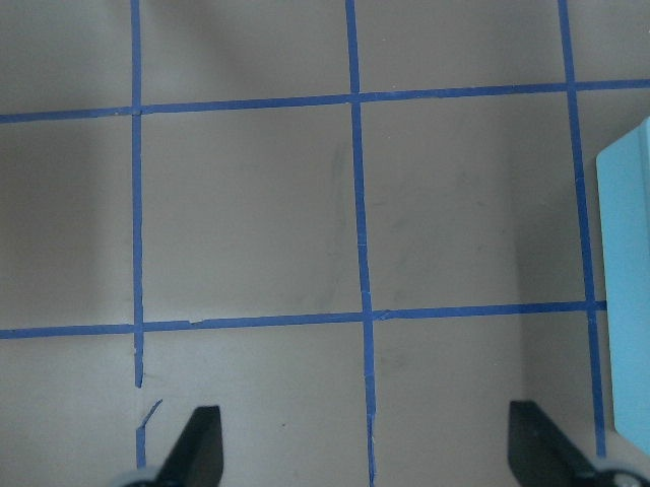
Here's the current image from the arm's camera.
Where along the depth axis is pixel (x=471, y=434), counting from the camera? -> 49.5 cm from the camera.
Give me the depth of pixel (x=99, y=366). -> I'd estimate 50.7 cm.
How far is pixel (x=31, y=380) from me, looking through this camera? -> The depth is 50.8 cm.
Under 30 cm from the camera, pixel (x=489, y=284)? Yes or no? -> No
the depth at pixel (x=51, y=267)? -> Roughly 51.5 cm.
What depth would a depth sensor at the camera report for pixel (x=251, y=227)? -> 51.3 cm.
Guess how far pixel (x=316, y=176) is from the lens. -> Around 51.5 cm.
